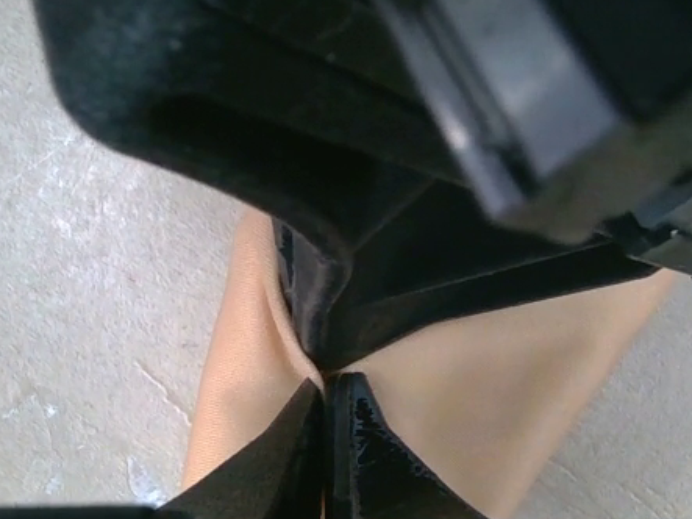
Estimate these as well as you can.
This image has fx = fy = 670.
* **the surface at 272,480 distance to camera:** 0.089 m.
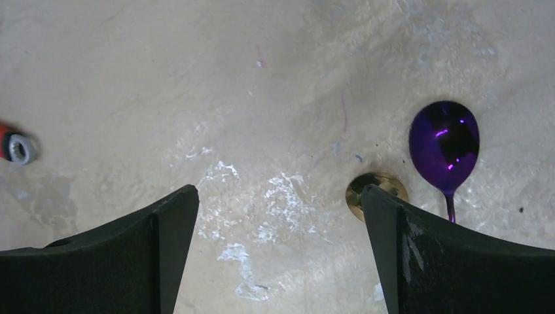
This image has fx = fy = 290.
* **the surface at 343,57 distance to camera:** 0.188 m.
